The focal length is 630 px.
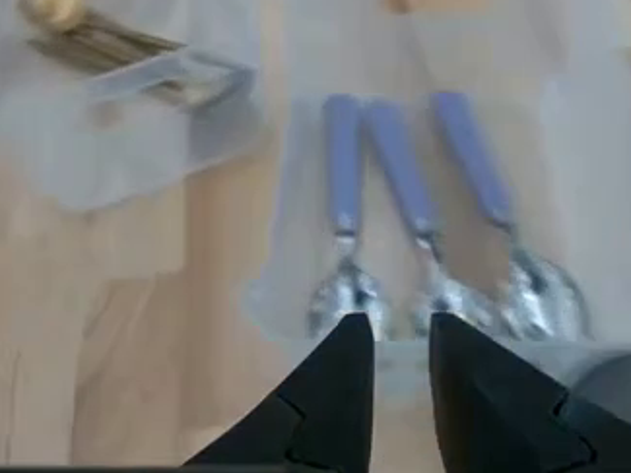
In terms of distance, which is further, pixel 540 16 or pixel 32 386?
pixel 540 16

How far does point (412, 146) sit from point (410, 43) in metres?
0.083

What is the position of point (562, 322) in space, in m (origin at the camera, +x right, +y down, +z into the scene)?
(0.106, 0.037, 0.266)

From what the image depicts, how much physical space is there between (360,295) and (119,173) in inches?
5.60

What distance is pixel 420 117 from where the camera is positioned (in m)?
0.345

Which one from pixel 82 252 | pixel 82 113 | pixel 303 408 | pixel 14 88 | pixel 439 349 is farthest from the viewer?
pixel 14 88

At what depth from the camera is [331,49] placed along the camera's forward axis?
15.13 inches

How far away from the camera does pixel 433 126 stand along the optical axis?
339 mm

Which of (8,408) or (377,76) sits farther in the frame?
(377,76)

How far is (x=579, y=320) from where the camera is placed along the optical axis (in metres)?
0.267

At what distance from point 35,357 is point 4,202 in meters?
0.100

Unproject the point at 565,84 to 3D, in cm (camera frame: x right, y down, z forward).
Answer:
(14.1, -8.6, 34.6)

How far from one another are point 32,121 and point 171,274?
124 millimetres

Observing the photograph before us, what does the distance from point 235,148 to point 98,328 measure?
0.117 m

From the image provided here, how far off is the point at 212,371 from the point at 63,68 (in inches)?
9.33

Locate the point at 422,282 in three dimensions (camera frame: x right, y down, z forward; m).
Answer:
(0.049, 0.021, 0.286)

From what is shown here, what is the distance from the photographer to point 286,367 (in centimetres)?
27.4

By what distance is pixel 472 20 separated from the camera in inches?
15.13

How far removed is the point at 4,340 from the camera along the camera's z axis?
0.299 m

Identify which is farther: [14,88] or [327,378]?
[14,88]

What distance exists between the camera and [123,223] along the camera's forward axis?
0.328 metres

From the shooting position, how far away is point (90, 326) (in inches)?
11.70

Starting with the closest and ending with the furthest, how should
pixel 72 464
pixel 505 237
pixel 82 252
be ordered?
pixel 72 464 < pixel 505 237 < pixel 82 252
